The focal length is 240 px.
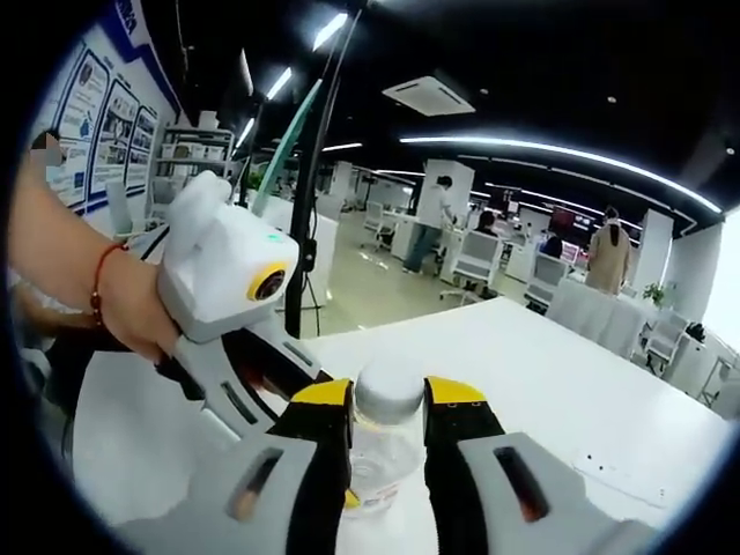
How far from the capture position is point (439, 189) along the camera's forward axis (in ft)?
11.231

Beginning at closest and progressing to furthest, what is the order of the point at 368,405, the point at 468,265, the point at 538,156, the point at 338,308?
the point at 368,405, the point at 338,308, the point at 468,265, the point at 538,156

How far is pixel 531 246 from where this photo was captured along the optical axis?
4.436m

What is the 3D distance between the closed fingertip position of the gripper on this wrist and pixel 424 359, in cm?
31.6

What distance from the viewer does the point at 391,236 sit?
4.524 m

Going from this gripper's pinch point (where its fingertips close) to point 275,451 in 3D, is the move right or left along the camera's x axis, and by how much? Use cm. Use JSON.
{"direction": "left", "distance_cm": 4.1}

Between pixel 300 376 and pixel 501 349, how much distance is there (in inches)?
18.95

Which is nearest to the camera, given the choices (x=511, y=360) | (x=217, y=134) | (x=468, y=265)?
(x=511, y=360)

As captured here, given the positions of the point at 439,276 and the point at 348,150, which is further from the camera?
the point at 348,150

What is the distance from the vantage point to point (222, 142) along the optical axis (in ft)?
10.435

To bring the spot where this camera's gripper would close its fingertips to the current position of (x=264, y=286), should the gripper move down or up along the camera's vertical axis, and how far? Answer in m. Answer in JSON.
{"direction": "up", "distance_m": 0.047}

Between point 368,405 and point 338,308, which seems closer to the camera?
point 368,405

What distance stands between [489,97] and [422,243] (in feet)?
8.017

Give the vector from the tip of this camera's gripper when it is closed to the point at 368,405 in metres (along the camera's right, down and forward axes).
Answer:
(-0.018, 0.004, -0.034)

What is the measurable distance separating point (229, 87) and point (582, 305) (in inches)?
72.30

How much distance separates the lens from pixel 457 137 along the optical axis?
155.86 inches

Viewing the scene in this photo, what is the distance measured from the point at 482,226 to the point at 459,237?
1.106ft

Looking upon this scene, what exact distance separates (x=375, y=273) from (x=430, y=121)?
2955mm

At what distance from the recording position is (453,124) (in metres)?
3.683

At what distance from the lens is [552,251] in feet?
7.107

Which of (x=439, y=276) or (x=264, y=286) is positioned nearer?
(x=264, y=286)

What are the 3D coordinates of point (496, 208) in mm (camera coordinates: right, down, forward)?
(1595, -858, 3111)

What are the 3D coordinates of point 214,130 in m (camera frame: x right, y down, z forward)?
(-2.953, -2.433, 2.956)

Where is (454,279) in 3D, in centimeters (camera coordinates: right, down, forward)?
(103.1, 14.2, 342.2)

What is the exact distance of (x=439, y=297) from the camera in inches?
116.97

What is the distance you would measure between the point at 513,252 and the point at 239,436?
5573 mm

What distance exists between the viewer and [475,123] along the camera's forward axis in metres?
3.412
